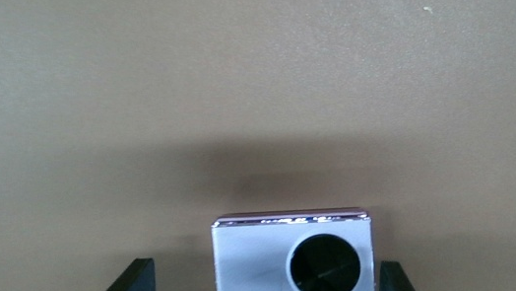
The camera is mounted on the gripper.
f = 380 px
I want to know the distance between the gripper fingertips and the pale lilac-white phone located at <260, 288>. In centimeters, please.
1.3 centimeters.
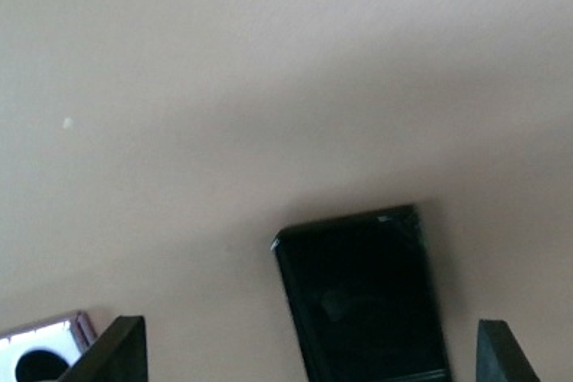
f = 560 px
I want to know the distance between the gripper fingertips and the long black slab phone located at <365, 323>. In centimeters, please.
11.2 centimeters.
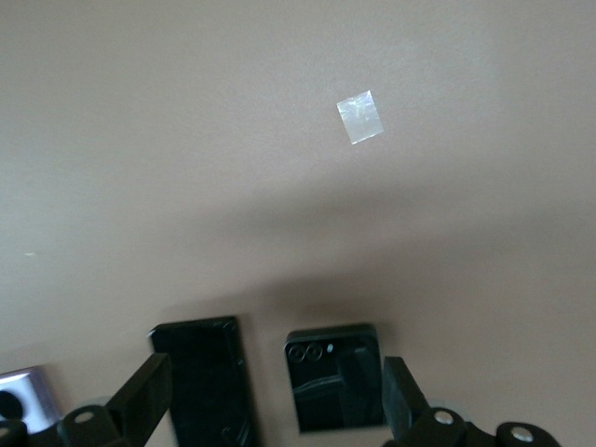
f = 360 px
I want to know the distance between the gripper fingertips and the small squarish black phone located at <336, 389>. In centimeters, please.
13.6 centimeters.
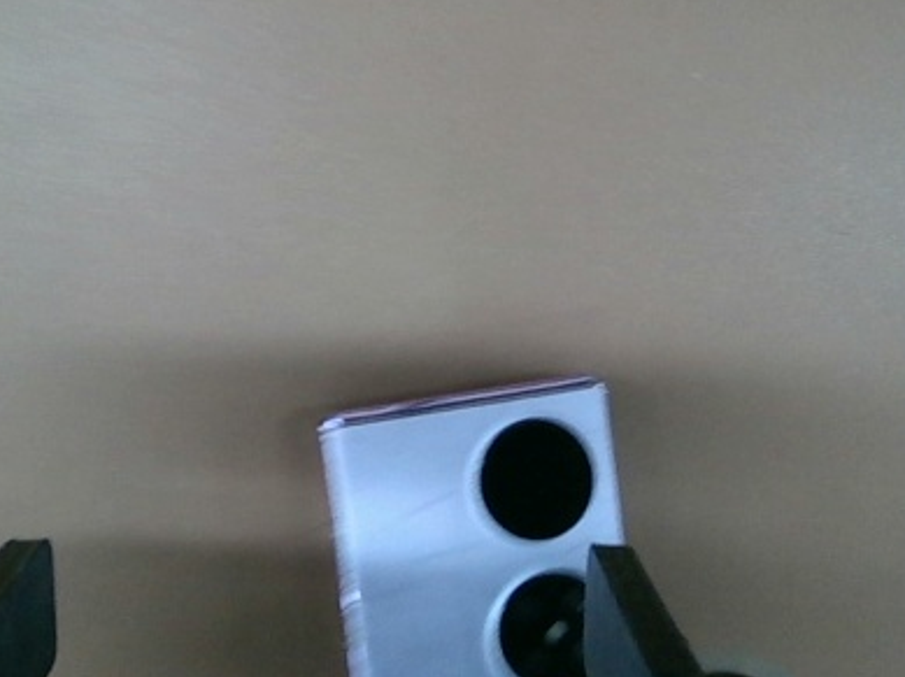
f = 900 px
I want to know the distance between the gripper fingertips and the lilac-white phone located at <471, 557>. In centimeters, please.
4.5 centimeters.
